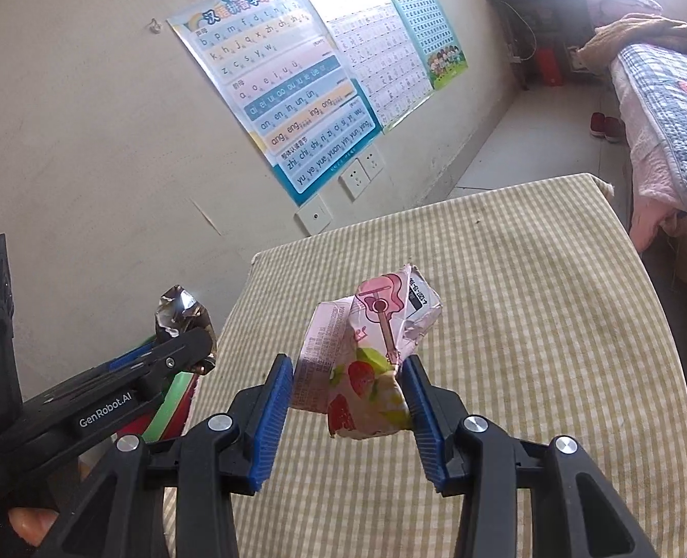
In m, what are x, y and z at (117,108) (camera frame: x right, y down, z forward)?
(-0.444, -0.338, 0.436)

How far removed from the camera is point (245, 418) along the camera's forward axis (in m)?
0.080

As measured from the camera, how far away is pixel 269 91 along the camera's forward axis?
25.54 inches

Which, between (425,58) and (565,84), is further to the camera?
(565,84)

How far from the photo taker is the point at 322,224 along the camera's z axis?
0.841 m

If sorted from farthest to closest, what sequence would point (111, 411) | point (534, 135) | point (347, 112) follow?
point (534, 135), point (347, 112), point (111, 411)

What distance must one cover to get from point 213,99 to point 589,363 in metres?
0.762

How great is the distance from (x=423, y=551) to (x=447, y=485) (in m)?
0.171

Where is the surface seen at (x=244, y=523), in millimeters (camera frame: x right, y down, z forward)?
(-95, 232, 224)

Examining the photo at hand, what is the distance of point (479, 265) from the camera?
311mm

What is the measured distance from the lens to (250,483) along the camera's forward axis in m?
0.059

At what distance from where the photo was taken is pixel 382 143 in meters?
0.928

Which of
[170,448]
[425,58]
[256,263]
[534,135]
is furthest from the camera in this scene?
[534,135]

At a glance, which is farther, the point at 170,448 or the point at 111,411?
the point at 111,411

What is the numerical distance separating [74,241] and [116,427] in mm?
565

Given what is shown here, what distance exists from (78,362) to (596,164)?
1745 millimetres

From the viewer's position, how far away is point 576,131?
109.7 centimetres

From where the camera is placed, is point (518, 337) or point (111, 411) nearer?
point (111, 411)

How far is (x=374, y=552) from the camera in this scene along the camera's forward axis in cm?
16.7

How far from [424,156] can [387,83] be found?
0.305 m

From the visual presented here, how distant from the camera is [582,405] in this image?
0.554ft

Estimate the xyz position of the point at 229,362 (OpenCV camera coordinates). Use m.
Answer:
(-0.153, 0.112, 0.398)

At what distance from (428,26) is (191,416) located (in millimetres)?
1468
